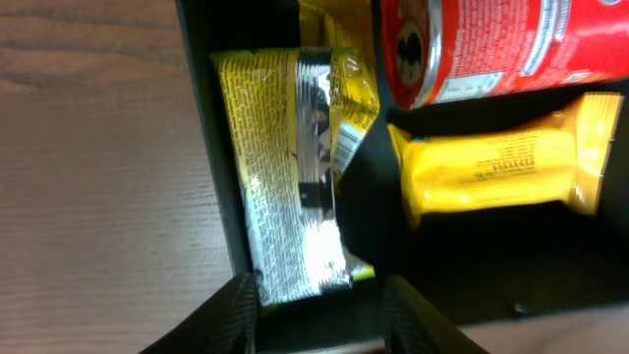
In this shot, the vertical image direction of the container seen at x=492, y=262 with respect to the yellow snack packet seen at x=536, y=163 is down.
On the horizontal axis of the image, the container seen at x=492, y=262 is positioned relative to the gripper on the right.
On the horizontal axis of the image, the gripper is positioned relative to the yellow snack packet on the left.
